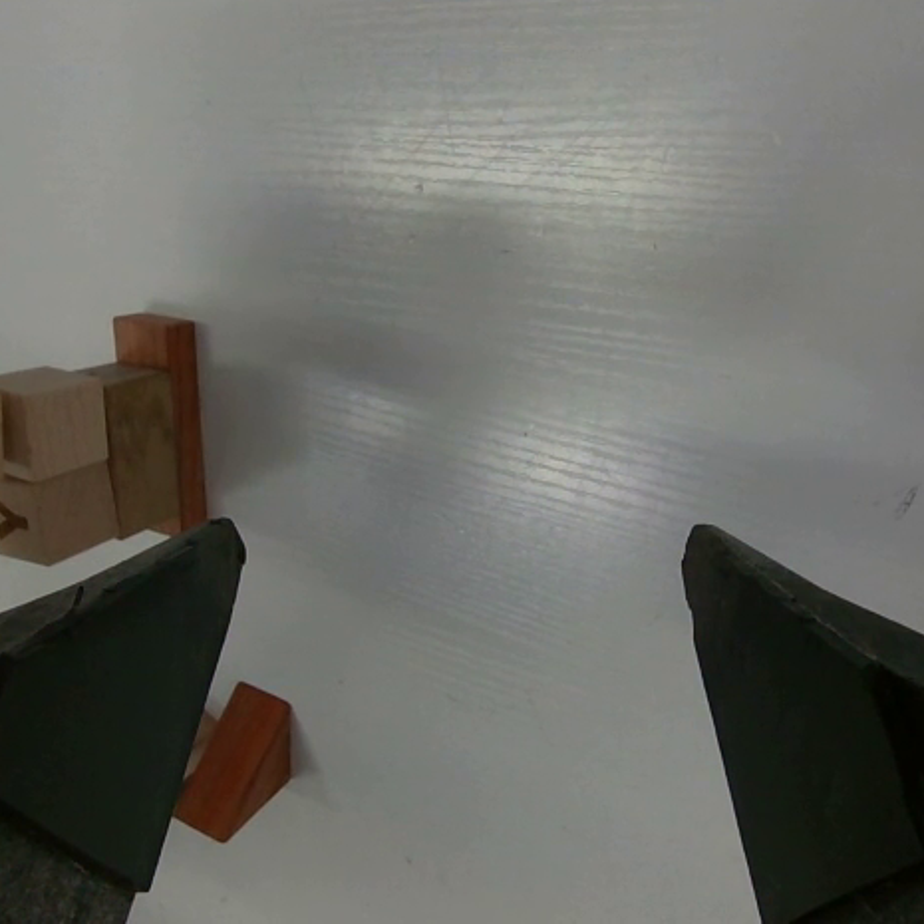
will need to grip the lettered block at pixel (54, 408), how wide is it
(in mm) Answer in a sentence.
A gripper closing on the lettered block at pixel (54, 408) needs an opening of about 32 millimeters.
